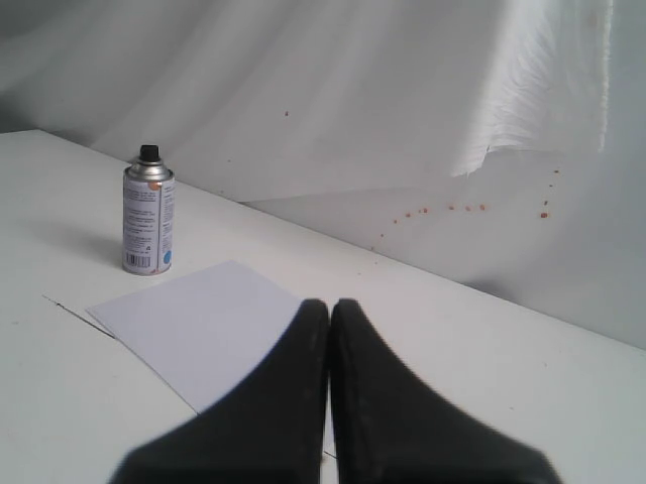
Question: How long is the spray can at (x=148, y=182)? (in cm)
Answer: Approximately 16.4 cm.

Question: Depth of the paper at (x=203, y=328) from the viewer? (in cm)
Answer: 55.0 cm.

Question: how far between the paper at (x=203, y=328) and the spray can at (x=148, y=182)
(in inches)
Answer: Roughly 7.1 in.

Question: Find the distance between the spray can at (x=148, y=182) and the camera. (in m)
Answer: Maybe 0.578 m.

